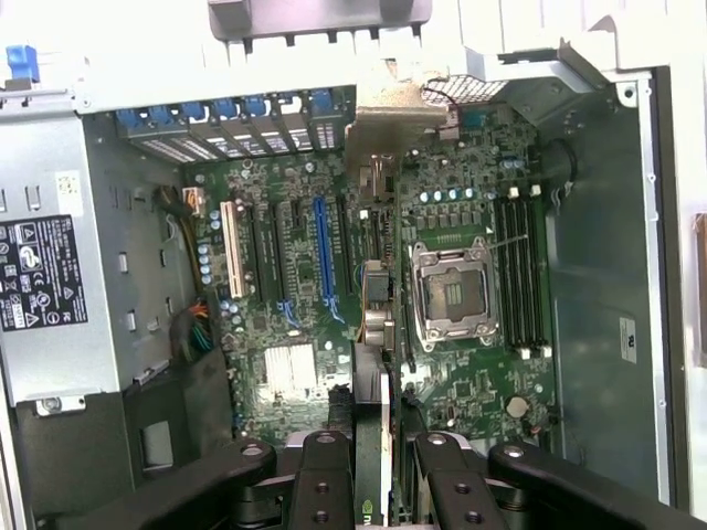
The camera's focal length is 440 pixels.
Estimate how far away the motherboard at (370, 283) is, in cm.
40.8
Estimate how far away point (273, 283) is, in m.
0.402
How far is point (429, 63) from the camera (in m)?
0.245
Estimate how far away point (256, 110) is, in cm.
27.9
